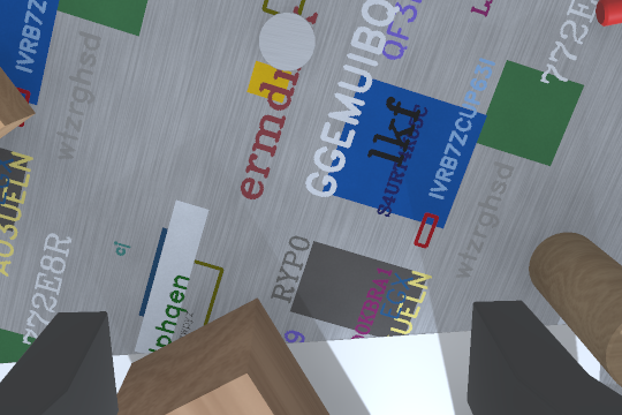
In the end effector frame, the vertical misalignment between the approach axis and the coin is 5.0 centimeters up.
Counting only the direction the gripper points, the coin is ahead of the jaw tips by 13.7 centimeters.
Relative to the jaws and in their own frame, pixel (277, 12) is 0.4 centimeters left, 6.0 centimeters up and 13.9 centimeters forward.
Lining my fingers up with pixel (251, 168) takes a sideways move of 1.4 centimeters left.
